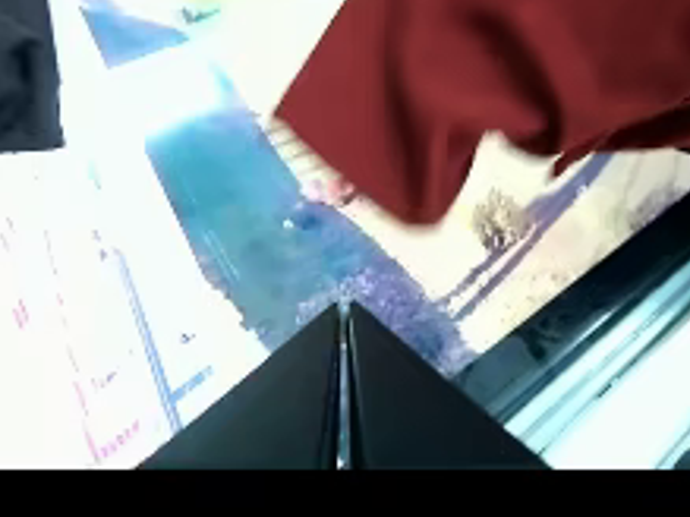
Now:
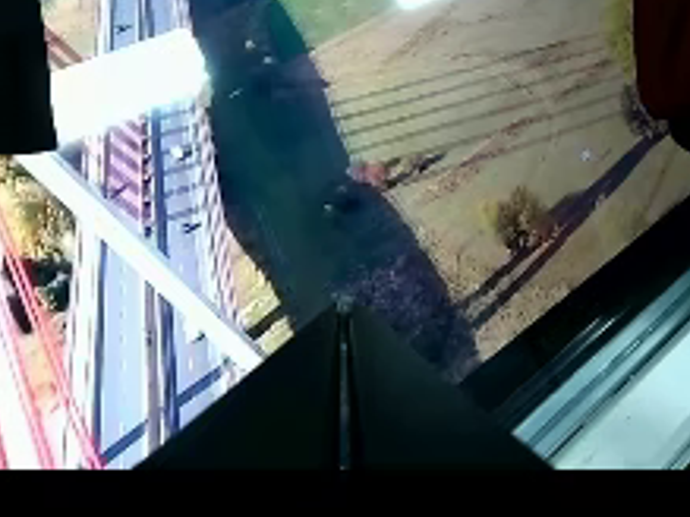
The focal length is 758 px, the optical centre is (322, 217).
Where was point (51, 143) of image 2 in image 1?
[59, 142]
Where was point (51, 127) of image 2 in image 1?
[59, 127]
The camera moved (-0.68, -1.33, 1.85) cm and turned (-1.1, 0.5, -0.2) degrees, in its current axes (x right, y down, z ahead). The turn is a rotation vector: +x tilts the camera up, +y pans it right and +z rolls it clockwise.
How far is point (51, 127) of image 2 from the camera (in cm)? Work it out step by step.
Match in image 1: (59, 127)
Lens distortion: small
Corrected for the turn = (59, 127) rotated by (1.1, -0.5, 0.2) degrees = (51, 111)
Parallax in y = 111 - 127 = -16 px
Pixels from centre = 111 - 217 = -106 px
Depth = (focal length · move down - pixels from centre · move ahead) / parallax = (758 · (-1.33) - (-106) · 1.85) / (-16) = (-1008.14 - (-196.1)) / (-16) = -812.04 / (-16) = 50.8 cm
